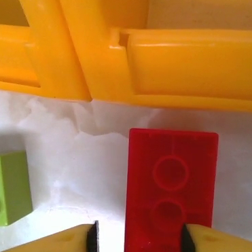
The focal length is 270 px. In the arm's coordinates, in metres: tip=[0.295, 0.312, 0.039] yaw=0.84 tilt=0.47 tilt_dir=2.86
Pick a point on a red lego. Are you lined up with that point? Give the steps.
Red lego: at (172, 174)
Spot straight below the gripper: (143, 231)
Gap right in the image ≈ 0.010 m
Gap up in the image ≈ 0.021 m
Image right, in the arm's axes = (cos(yaw), sin(yaw)) = (cos(0.84), sin(0.84)) = (0.667, 0.745)
Image up, in the arm's axes = (-sin(yaw), cos(yaw)) = (-0.745, 0.667)
Move = gap right × image right + gap up × image up = 0.010 × (0.667, 0.745) + 0.021 × (-0.745, 0.667) = (-0.009, 0.021) m
Goal = tip + move = (0.295, 0.312) + (-0.009, 0.021) = (0.286, 0.333) m
Distance to move = √((-0.009)² + 0.021²) = 0.023 m
Lined up (within 0.02 m)? 0.023 ≥ 0.02, so no
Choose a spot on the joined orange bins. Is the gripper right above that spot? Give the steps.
Joined orange bins: at (227, 45)
Spot straight below the gripper: (143, 231)
Gap right in the image ≈ 0.028 m
Gap up in the image ≈ 0.060 m
Image right, in the arm's axes = (cos(yaw), sin(yaw)) = (cos(0.84), sin(0.84)) = (0.667, 0.745)
Image up, in the arm's axes = (-sin(yaw), cos(yaw)) = (-0.745, 0.667)
Move = gap right × image right + gap up × image up = 0.028 × (0.667, 0.745) + 0.060 × (-0.745, 0.667) = (-0.026, 0.061) m
Goal = tip + move = (0.295, 0.312) + (-0.026, 0.061) = (0.269, 0.373) m
Distance to move = √((-0.026)² + 0.061²) = 0.066 m
Lined up (within 0.02 m)? 0.066 ≥ 0.02, so no
